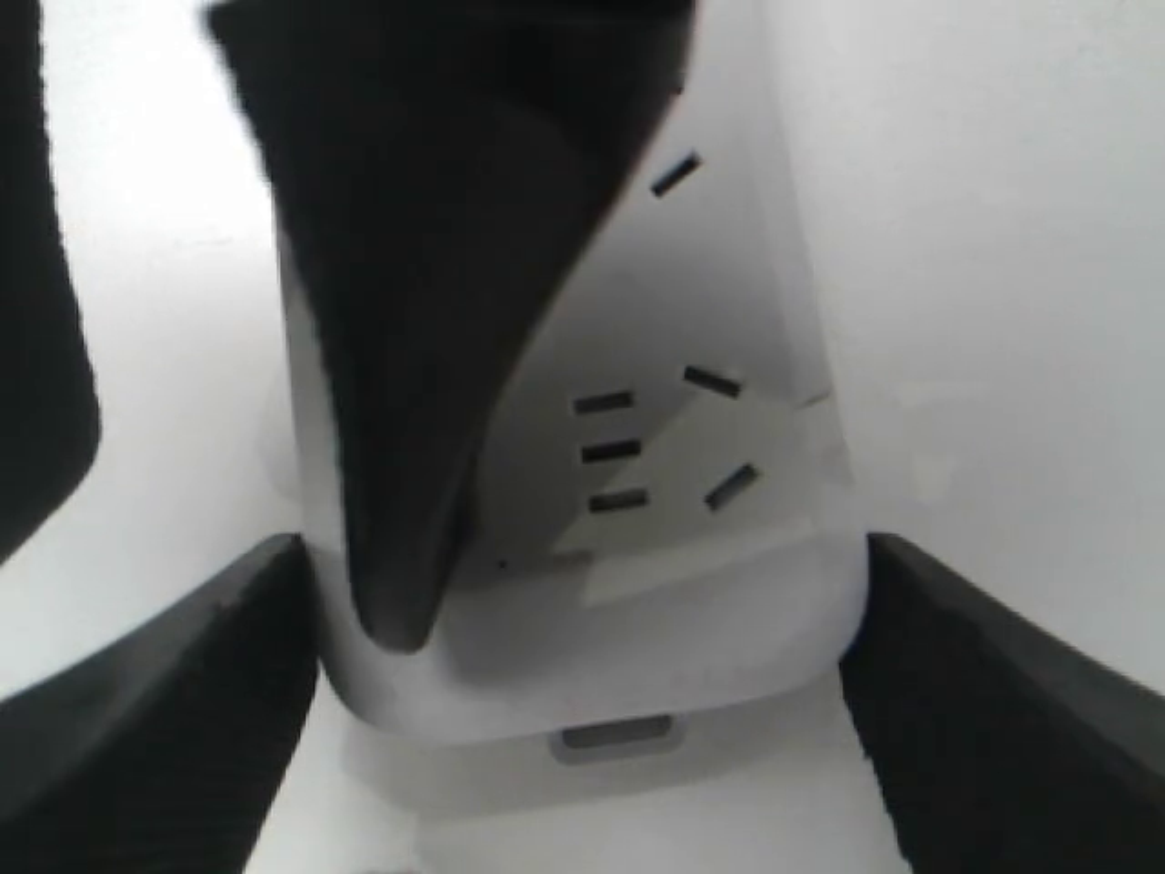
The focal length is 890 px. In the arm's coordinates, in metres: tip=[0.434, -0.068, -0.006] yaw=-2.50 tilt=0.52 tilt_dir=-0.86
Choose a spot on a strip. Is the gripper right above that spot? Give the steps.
Strip: at (732, 487)
Where the gripper would land: (591, 635)
Offset right in the picture ≈ 0.017 m
Offset up in the picture ≈ 0.020 m
Picture right, in the arm's axes = (cos(yaw), sin(yaw)) = (cos(-2.50), sin(-2.50)) = (-0.801, -0.598)
Picture up, in the arm's axes = (-sin(yaw), cos(yaw)) = (0.598, -0.801)
Move = offset right × picture right + offset up × picture up = 0.017 × (-0.801, -0.598) + 0.020 × (0.598, -0.801) = (-0.002, -0.026) m
Goal = tip + move = (0.434, -0.068) + (-0.002, -0.026) = (0.432, -0.094) m
Length of the move = √((-0.002)² + (-0.026)²) = 0.026 m
Lined up (within 0.02 m)? 0.026 ≥ 0.02, so no
